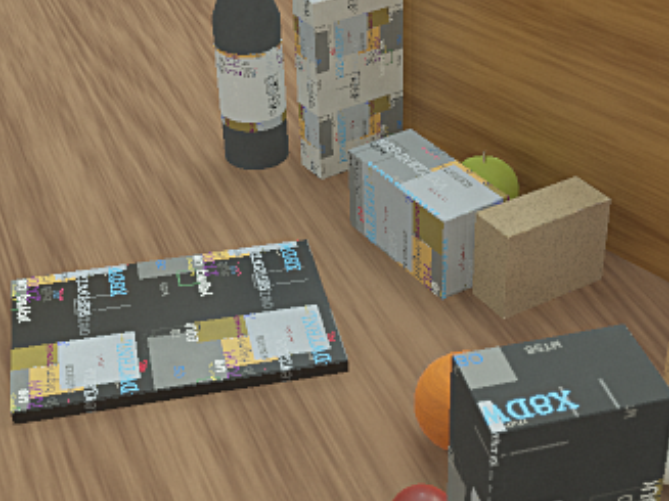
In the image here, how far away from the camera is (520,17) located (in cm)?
101.1

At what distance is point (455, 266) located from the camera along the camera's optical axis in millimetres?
977

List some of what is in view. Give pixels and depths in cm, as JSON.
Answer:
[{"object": "bottle", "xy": [248, 50], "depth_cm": 109.8}, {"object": "box", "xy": [553, 481], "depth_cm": 64.0}]

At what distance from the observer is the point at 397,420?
87.1 cm

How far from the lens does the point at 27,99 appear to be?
1.297 meters

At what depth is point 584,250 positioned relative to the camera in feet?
3.193

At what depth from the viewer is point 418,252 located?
99.5 centimetres

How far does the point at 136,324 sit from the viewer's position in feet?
3.137

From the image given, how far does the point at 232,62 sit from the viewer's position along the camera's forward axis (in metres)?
1.108

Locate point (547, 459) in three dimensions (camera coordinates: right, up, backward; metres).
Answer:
(0.108, -0.106, -0.630)
